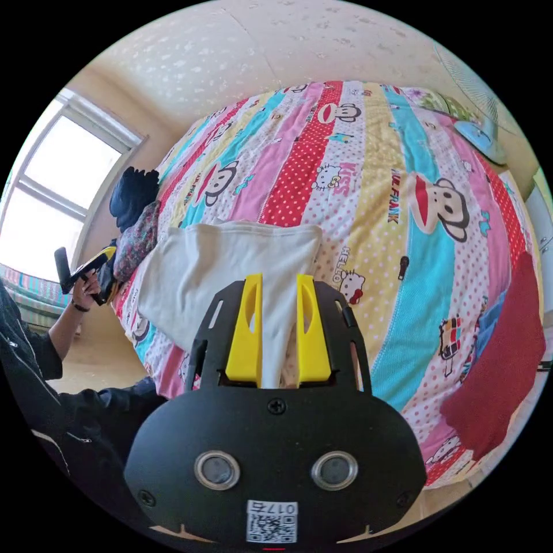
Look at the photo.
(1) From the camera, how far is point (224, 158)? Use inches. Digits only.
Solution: 19.0
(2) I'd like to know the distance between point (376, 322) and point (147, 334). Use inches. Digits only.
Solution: 24.5
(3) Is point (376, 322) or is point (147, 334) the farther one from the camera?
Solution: point (147, 334)
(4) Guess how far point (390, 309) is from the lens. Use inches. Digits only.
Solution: 8.7
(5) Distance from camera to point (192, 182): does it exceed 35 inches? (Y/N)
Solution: N
